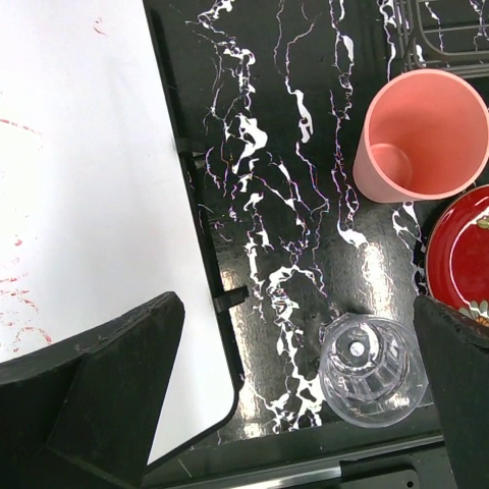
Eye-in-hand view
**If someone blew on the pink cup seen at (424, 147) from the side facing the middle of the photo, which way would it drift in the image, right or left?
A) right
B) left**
A

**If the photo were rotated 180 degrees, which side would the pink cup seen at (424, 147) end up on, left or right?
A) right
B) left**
B

